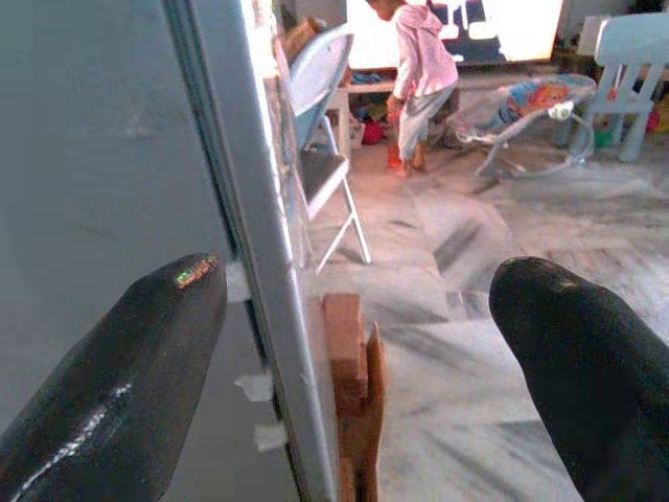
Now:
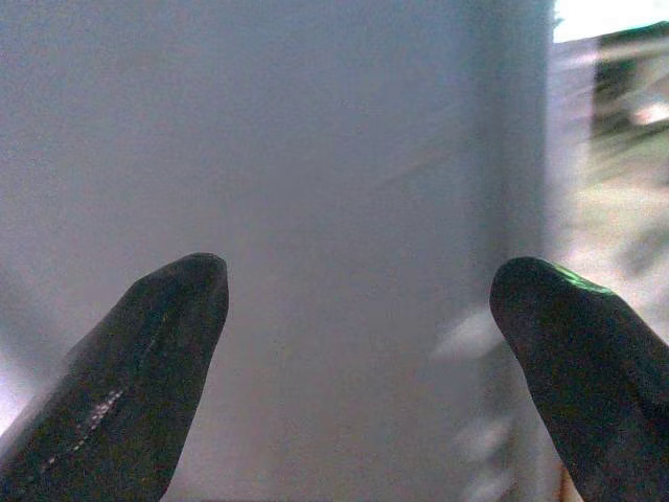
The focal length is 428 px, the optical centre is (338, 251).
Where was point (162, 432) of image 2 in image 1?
on the gripper
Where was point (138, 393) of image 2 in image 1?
on the gripper
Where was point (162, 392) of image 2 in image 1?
on the gripper
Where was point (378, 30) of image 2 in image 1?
out of view
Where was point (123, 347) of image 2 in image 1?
on the gripper
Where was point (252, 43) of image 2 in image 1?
out of view
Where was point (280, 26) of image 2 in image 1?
out of view
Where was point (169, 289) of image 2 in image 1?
on the gripper
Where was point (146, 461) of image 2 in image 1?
on the gripper
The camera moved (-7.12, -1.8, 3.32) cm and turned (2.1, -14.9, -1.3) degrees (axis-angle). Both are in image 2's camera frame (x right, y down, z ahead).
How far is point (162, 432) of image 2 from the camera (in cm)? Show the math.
In image 1: it moves with the camera, so can't triangulate
Depth by eye ≈ 6.8 cm
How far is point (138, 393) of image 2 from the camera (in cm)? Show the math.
In image 1: it moves with the camera, so can't triangulate
Depth by eye ≈ 6.1 cm
